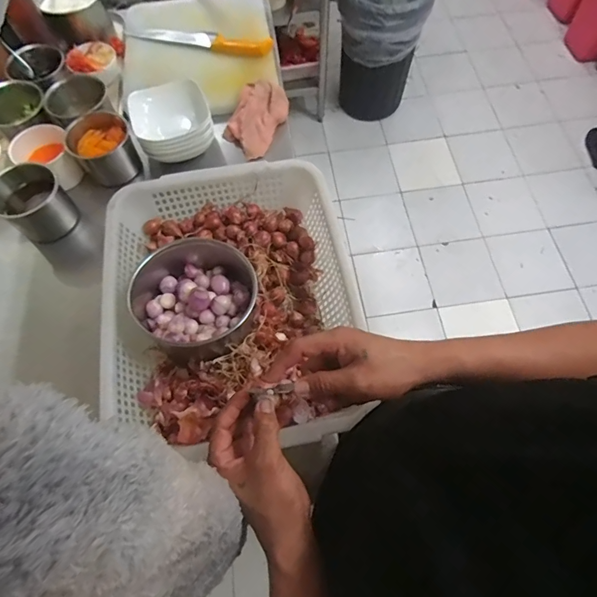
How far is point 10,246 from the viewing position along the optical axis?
2.315 feet

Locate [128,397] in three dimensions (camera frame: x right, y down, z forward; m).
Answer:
(-0.230, 0.133, 0.518)

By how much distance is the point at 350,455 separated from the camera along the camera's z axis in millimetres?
435

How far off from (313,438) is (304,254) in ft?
1.006

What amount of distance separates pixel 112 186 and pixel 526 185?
1753mm

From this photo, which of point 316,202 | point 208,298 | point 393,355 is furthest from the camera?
point 316,202

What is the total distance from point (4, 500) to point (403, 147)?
79.15 inches

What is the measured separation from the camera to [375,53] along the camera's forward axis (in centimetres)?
158.9

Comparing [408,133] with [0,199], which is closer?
[0,199]

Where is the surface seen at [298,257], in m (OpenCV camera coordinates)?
(0.000, -0.070, 0.651)

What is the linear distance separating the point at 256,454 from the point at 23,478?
0.922ft

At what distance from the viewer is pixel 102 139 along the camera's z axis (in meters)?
0.737

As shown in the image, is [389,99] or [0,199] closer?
[0,199]

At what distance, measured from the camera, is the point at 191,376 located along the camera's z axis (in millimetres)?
557

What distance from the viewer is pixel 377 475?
1.382 feet

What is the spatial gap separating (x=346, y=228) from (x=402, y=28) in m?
0.787

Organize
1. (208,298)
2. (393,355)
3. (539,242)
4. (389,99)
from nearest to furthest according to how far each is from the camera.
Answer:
(393,355) → (208,298) → (539,242) → (389,99)

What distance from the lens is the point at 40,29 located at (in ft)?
2.637

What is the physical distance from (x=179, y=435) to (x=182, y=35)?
864 millimetres

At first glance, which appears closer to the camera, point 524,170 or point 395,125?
point 524,170

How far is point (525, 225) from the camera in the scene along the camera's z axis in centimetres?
169.2

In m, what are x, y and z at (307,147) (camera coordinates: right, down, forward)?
(0.047, -0.815, 2.071)

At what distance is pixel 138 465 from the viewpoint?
12.8 cm
